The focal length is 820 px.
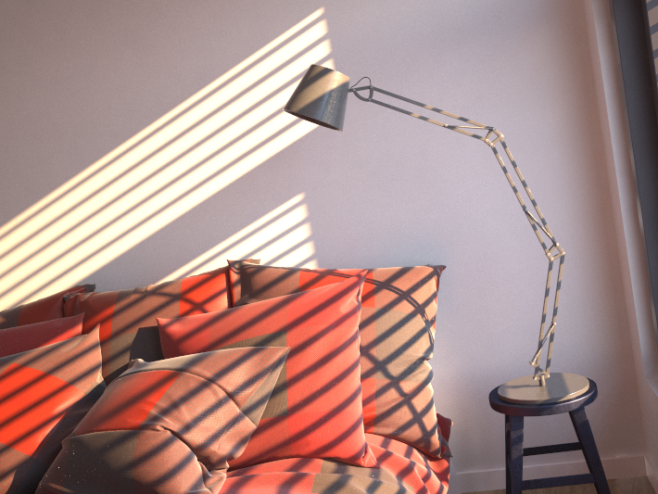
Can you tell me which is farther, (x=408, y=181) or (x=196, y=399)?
(x=408, y=181)

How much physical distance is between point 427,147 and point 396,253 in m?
0.40

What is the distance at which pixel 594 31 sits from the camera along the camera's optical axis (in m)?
2.70

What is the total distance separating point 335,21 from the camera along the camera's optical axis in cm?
299

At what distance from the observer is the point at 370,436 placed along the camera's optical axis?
2.53 m

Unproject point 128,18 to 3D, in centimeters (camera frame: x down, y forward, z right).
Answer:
(-87, 311, -76)

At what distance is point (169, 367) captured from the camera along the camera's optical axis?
2.36 meters

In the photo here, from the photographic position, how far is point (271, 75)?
3.05m

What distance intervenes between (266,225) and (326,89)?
825 millimetres

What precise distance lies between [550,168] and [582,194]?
0.14 meters

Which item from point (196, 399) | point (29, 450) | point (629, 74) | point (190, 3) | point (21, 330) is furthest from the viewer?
point (190, 3)

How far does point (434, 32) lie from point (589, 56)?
535 millimetres

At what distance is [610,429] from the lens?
9.84 feet

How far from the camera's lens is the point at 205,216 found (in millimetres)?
3161

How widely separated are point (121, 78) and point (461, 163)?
52.4 inches

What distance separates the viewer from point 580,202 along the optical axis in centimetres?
292

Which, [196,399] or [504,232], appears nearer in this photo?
[196,399]

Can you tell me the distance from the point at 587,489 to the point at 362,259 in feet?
3.78

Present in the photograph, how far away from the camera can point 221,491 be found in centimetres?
213

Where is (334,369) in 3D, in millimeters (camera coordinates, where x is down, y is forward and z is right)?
(361, 2412, 15)

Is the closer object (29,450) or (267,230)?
(29,450)

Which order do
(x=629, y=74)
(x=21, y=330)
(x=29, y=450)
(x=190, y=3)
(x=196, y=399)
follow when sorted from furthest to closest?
(x=190, y=3) > (x=21, y=330) > (x=629, y=74) > (x=29, y=450) > (x=196, y=399)

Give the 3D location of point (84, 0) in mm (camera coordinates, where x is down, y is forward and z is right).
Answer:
(-943, 3137, -935)
